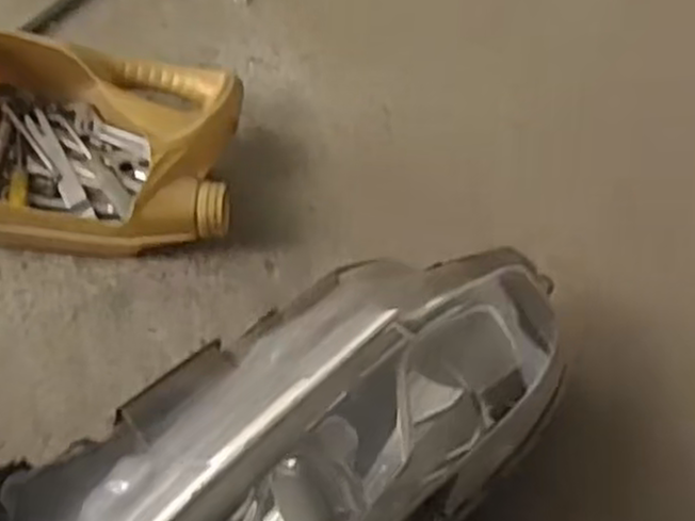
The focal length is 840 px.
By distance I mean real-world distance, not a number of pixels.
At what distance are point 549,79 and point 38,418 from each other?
0.632 metres

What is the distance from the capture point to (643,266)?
33.73 inches

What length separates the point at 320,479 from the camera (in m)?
0.601

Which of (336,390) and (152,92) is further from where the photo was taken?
(152,92)

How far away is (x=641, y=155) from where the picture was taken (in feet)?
2.974

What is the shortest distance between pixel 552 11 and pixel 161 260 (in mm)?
530

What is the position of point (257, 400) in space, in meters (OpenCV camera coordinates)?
(-0.061, 0.092, 0.554)

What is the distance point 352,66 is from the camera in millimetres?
944

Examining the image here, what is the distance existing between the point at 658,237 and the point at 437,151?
0.232 m

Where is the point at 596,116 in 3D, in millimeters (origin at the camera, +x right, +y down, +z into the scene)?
(260, -154, 920)

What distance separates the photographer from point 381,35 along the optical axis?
3.158 ft

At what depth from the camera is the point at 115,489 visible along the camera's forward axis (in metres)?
0.521

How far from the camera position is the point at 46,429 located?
0.718m

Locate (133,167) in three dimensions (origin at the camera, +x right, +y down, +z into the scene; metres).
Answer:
(-0.222, -0.096, 0.841)

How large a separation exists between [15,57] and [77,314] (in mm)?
297

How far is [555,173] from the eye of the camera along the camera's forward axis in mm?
883

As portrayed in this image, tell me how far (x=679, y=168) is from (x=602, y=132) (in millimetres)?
84

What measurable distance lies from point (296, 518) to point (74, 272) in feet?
1.209

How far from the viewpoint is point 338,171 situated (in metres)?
0.878
